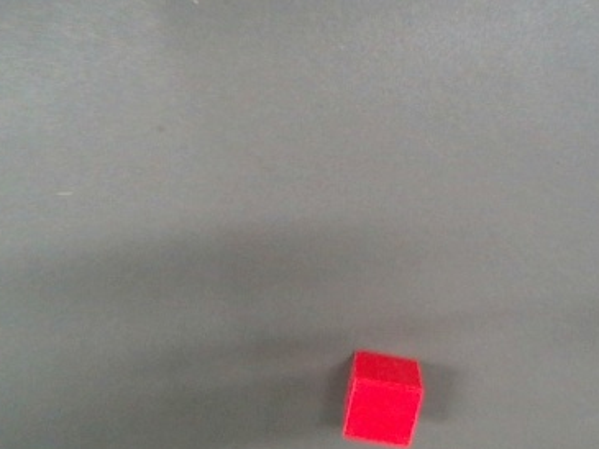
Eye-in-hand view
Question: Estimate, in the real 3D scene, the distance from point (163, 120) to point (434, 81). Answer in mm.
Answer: Estimated: 134mm.

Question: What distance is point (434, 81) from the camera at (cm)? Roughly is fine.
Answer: Roughly 31cm from the viewpoint.

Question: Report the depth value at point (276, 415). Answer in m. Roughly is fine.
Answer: I'd estimate 0.36m.

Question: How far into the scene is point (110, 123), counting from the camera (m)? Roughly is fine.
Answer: It's about 0.33m away.

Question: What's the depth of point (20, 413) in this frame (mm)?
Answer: It's about 369mm away.

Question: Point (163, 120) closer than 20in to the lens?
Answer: yep

